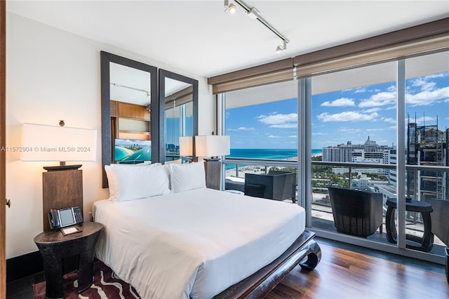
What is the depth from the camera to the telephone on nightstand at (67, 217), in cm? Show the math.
Opposite edges: (48, 220), (82, 214)
Actual span across the line of sight ~ 33.4 cm
Span in the image = sqrt((82 - 48)**2 + (220 - 214)**2) = 35 px
Focal length ~ 220 px
Distance = focal length * actual span / span in the image = 220 * 33.4 / 35 = 209.9 cm
